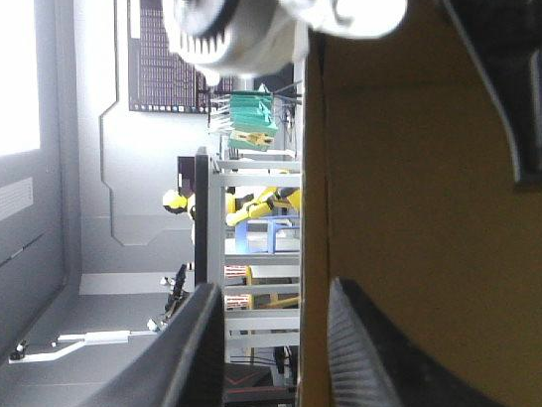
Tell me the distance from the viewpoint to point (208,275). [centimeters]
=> 166.2 cm.
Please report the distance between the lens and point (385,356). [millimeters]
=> 83 mm.
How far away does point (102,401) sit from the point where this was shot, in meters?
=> 0.071 m.
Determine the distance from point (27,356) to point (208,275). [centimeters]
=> 124.5 cm.
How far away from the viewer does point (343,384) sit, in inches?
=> 4.0 in.
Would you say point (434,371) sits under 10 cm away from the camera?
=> Yes.
